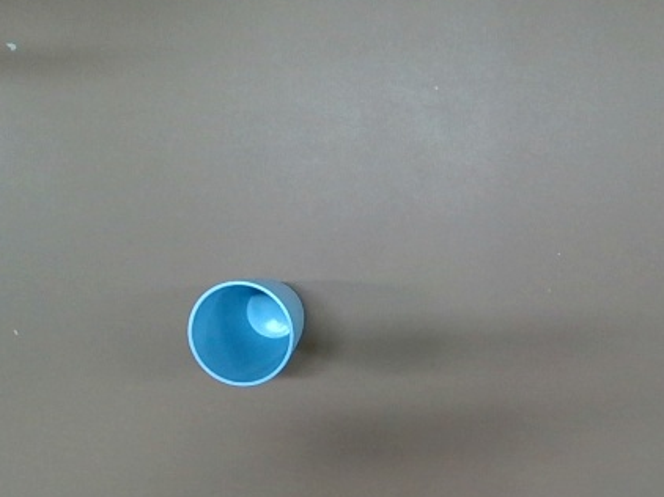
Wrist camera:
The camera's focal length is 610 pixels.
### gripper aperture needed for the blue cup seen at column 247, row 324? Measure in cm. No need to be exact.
9 centimetres

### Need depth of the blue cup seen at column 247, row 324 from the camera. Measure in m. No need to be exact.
0.55 metres

